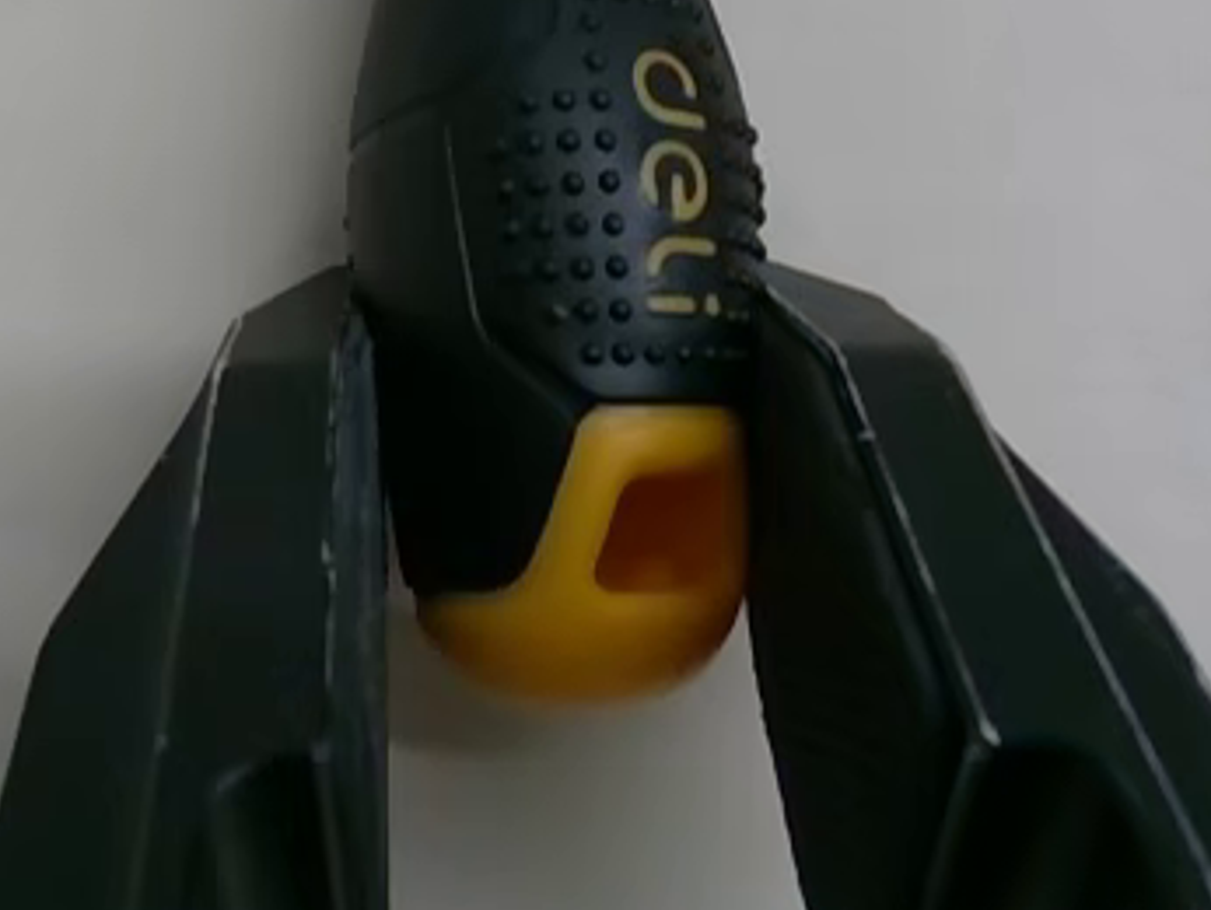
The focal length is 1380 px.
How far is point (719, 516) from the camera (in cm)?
8.2
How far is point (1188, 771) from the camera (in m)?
0.058
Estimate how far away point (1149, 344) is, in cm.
11.6
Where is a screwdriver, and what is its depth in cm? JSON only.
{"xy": [554, 183], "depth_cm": 8.3}
